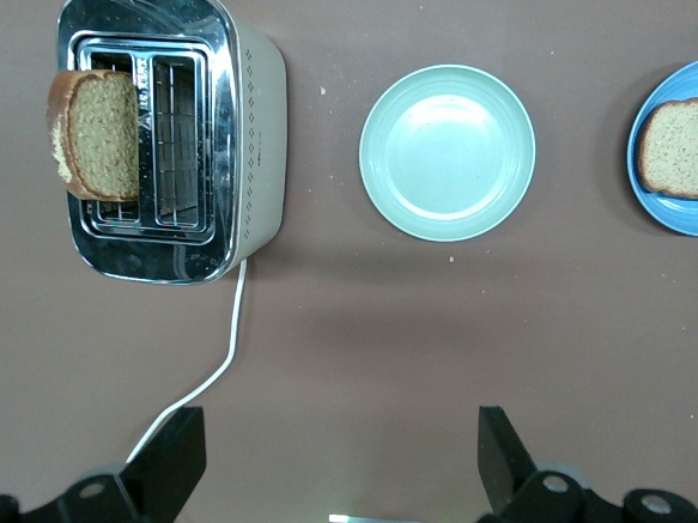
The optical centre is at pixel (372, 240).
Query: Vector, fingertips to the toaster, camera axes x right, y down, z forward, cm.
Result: (-12.2, -19.6, 20.7)
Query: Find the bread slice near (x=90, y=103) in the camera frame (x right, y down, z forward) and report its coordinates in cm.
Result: (-21.8, -10.6, 35.5)
